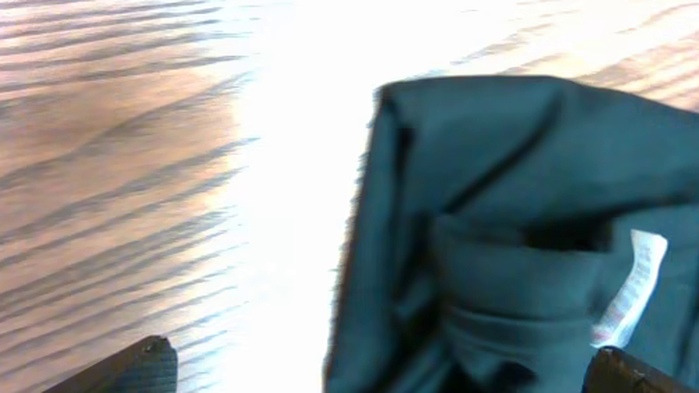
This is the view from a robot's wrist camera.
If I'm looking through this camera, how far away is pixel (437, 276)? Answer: The depth is 16.6 cm.
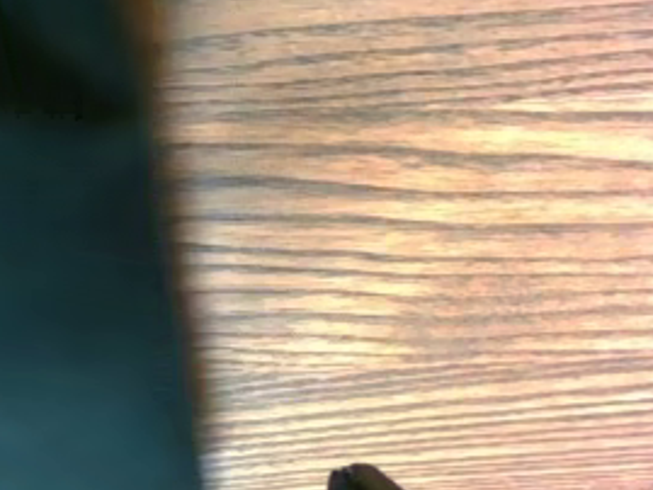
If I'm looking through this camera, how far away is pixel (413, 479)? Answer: The depth is 23.8 cm.
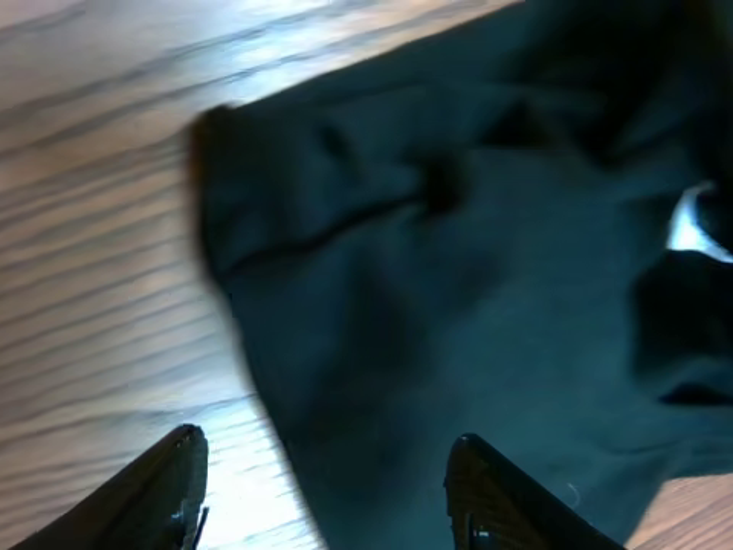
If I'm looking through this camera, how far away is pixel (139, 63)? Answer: The depth is 13.3 cm.
